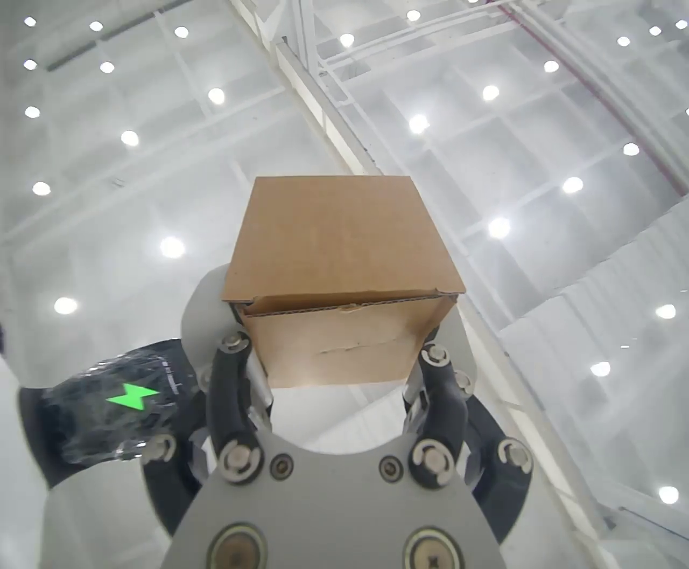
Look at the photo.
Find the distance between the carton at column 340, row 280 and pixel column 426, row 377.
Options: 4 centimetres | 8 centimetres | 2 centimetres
4 centimetres
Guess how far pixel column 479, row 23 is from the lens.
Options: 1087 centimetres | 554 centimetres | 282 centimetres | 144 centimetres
554 centimetres
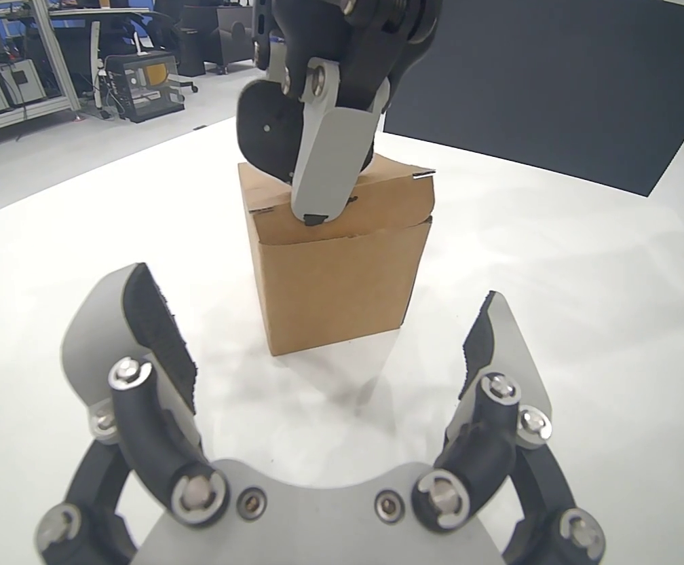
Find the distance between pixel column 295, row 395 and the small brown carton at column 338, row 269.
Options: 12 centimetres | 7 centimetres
7 centimetres
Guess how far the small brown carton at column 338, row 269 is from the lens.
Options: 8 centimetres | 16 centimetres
16 centimetres
